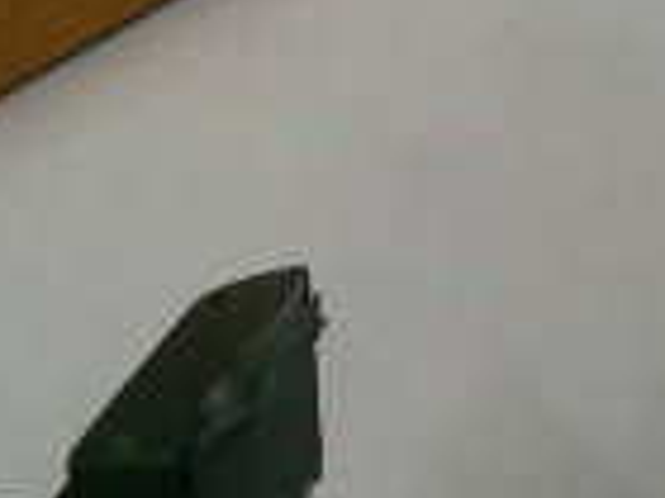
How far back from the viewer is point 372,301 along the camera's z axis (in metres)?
0.138

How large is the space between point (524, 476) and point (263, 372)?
5.2 cm

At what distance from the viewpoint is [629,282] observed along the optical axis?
0.134 meters

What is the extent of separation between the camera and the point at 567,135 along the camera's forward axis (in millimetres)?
149

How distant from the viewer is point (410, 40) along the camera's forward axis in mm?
164

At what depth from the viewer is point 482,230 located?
142mm

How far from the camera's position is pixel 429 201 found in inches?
5.75

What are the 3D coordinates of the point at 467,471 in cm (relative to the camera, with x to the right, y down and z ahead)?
(1.7, 2.7, 12.3)

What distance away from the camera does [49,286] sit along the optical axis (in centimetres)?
14.7

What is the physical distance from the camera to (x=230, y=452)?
7.4 cm

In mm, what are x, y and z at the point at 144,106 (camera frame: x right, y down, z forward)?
(-27, -21, 163)

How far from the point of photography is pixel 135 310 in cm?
14.3

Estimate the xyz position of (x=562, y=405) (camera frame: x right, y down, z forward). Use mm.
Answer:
(29, 20, 126)

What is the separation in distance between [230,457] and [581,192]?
3.33 inches
